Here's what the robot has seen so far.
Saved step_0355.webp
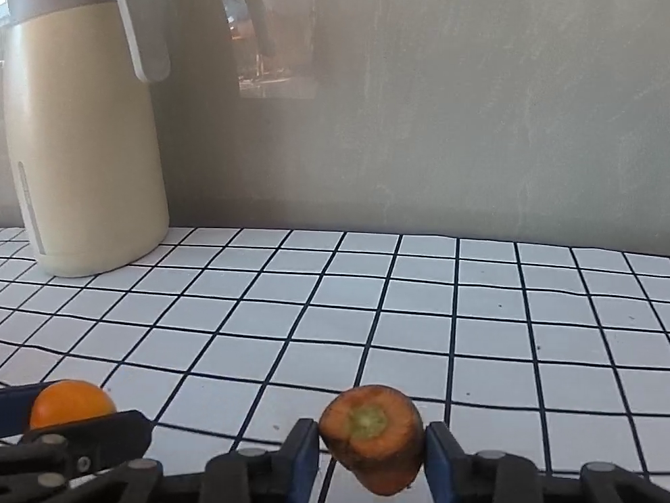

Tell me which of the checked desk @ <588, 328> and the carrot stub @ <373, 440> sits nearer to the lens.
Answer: The carrot stub.
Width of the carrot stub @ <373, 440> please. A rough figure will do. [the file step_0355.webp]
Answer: 0.03 meters.
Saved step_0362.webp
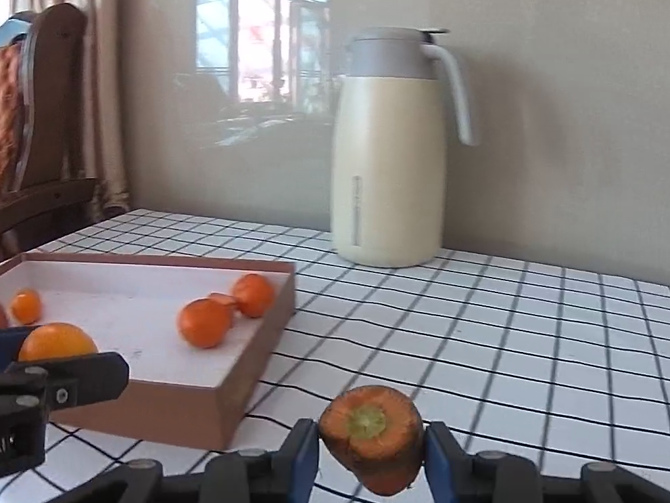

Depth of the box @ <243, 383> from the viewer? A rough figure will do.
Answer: 0.32 meters.
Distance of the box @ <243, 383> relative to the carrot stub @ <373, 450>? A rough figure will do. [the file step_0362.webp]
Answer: 0.20 meters.
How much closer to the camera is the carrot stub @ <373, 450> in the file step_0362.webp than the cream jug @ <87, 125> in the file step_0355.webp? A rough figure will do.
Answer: 0.18 meters.
